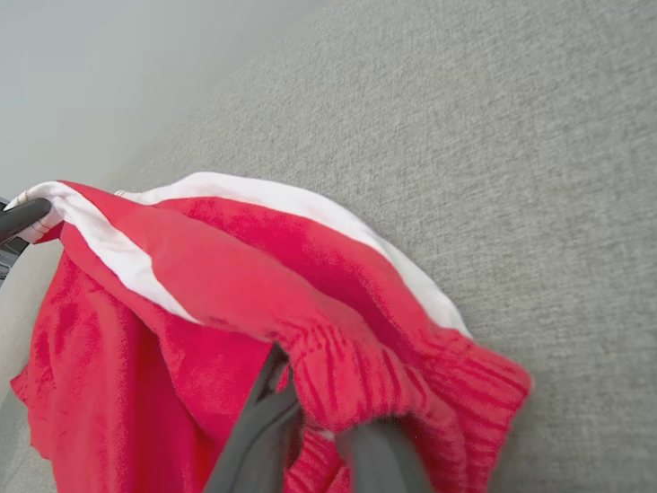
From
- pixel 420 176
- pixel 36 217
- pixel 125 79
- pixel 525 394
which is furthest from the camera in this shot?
pixel 125 79

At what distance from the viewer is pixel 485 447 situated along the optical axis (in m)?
0.093

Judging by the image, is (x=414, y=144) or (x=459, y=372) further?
(x=414, y=144)

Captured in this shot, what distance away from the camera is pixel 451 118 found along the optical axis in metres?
0.160

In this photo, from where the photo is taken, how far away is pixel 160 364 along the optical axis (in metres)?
0.177

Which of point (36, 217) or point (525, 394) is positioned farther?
point (36, 217)

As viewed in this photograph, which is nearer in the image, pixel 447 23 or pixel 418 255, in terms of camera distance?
pixel 418 255

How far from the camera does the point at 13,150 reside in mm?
849

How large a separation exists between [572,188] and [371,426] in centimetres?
8.5

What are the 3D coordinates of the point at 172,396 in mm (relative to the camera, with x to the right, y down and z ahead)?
(-61, 59, 166)

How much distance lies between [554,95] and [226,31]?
58.3cm

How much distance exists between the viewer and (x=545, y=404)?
96 millimetres

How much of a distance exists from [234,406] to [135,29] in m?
0.647

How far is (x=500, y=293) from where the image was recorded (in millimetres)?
116

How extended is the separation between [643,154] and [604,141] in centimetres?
1.1

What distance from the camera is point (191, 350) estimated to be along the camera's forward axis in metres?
0.158

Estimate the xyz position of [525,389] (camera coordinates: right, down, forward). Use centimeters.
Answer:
(4.4, 3.2, 9.7)

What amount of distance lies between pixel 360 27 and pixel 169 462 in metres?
0.228

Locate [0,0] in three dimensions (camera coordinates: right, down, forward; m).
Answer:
(-0.443, -0.333, 0.603)

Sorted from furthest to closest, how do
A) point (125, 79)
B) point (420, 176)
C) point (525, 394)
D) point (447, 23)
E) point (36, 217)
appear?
point (125, 79), point (36, 217), point (447, 23), point (420, 176), point (525, 394)

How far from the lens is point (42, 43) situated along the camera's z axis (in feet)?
2.154

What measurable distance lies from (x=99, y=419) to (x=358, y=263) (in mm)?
129

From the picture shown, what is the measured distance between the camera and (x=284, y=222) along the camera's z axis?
0.166 metres
